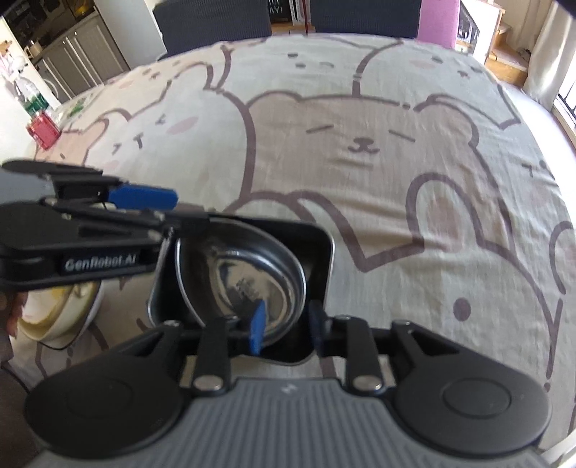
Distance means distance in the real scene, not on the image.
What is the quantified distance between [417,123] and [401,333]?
0.31 meters

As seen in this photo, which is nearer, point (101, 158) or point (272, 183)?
point (272, 183)

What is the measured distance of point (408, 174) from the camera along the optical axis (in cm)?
26.5

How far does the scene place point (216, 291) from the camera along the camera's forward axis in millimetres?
190

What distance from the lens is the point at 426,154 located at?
0.27 m

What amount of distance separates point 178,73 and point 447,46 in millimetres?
1799

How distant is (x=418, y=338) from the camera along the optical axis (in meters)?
0.08

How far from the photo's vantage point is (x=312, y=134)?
0.30 m

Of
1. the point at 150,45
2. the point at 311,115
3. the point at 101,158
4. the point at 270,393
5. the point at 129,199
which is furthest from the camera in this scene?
the point at 150,45

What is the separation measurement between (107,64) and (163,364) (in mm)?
2809

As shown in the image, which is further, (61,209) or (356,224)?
(356,224)

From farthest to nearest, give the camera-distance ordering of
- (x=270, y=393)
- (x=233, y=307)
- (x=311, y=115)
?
(x=311, y=115) → (x=233, y=307) → (x=270, y=393)

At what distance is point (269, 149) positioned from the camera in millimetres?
302

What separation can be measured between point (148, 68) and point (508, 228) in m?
0.74

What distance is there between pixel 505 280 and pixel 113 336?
416mm

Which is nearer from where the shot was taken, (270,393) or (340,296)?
(270,393)

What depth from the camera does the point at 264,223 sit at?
188 mm

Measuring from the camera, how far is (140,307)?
242 mm

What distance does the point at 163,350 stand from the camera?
6.9 cm

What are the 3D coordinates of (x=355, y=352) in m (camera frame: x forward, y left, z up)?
(0.071, -0.019, -0.031)

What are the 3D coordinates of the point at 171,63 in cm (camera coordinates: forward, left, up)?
(45.4, 25.9, 40.0)

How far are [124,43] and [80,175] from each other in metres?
2.44

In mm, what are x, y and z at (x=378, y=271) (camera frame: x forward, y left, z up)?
(230, -81, -25)
